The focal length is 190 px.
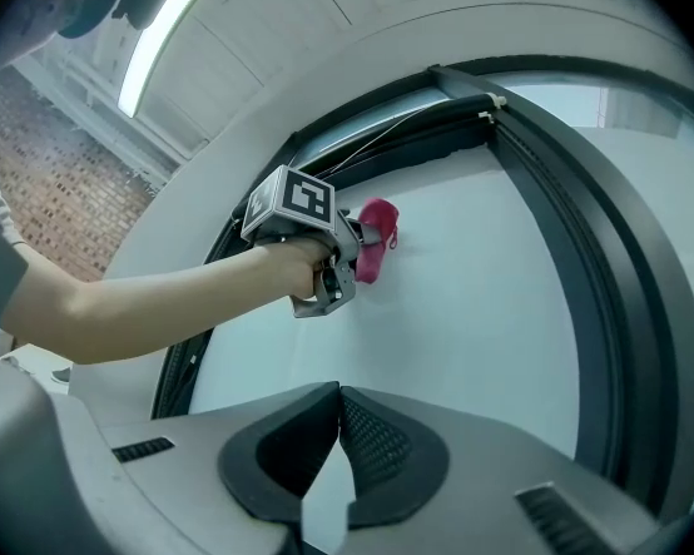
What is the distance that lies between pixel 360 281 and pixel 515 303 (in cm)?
22.2

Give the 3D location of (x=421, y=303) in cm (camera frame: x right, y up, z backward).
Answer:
(10.4, -3.6, -25.0)

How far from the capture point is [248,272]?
0.162m

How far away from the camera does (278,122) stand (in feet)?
3.394

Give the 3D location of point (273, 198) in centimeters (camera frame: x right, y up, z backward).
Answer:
(-6.7, 7.4, -16.3)

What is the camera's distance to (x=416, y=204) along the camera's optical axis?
0.351m

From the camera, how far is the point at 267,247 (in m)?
0.183

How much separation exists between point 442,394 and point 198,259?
2.588 ft

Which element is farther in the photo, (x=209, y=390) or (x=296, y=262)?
(x=209, y=390)

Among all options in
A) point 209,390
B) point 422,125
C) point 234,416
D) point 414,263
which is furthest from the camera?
point 209,390

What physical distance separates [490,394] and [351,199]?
0.474m

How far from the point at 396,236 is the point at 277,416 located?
12.47 inches

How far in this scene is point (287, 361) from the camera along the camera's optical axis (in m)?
0.311

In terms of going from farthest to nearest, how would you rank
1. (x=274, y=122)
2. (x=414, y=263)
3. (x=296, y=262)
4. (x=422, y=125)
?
1. (x=274, y=122)
2. (x=422, y=125)
3. (x=414, y=263)
4. (x=296, y=262)

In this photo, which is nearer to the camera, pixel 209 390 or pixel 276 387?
pixel 276 387

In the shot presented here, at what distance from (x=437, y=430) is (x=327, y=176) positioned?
1.690ft

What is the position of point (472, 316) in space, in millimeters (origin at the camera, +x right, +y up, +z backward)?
(158, -46, -208)

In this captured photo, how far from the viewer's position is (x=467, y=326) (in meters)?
0.205

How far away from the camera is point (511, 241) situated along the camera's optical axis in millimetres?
224

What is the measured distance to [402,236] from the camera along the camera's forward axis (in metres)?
0.328

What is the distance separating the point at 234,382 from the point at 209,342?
229 mm

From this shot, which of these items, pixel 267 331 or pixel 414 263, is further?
pixel 267 331

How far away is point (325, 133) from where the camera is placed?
1.048 metres
